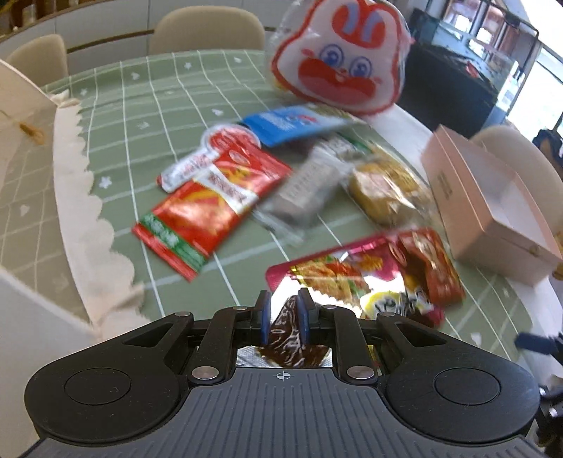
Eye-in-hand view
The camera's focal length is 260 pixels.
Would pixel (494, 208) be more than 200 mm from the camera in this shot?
yes

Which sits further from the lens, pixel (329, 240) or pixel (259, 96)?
pixel (259, 96)

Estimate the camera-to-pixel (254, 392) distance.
53 mm

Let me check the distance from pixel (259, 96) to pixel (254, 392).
401 mm

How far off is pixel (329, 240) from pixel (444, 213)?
169 mm

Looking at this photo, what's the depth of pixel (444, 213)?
275 mm

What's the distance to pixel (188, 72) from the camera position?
392 mm

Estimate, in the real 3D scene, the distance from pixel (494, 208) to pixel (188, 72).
590 mm

